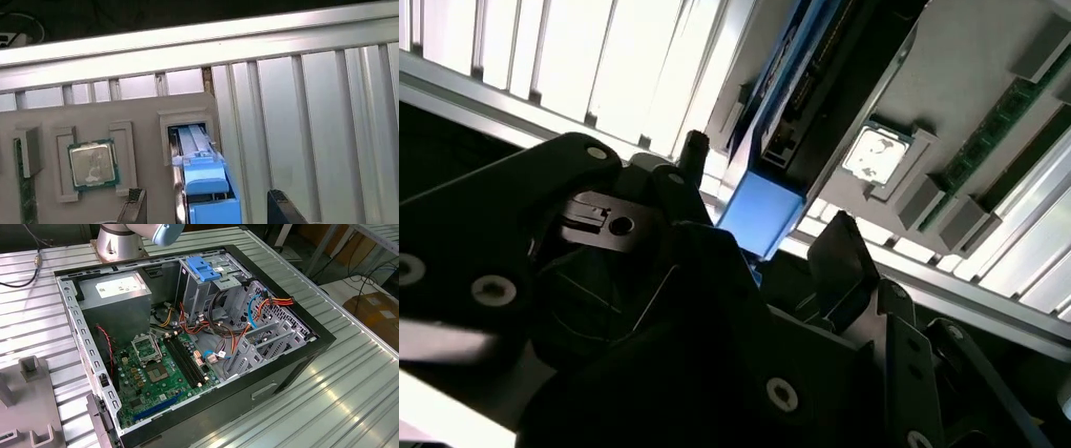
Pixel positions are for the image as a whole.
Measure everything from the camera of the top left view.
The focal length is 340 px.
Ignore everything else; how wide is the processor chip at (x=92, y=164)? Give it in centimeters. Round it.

about 4cm

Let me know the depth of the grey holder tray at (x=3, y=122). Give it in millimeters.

about 279mm

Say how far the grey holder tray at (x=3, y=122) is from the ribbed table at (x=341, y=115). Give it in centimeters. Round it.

about 29cm

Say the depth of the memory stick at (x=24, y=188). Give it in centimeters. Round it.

about 26cm

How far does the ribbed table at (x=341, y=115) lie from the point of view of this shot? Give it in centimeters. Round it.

about 30cm

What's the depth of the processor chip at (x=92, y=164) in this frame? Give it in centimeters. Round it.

about 27cm

